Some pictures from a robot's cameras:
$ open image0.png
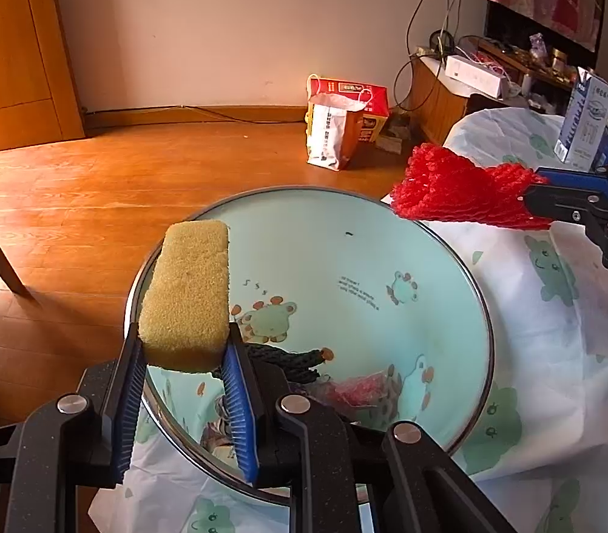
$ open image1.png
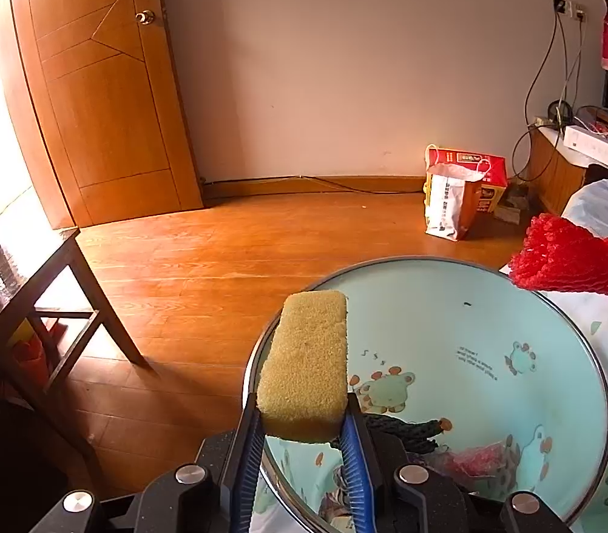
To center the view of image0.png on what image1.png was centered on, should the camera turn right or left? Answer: left
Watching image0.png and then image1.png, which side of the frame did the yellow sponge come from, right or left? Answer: left
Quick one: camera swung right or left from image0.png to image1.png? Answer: left
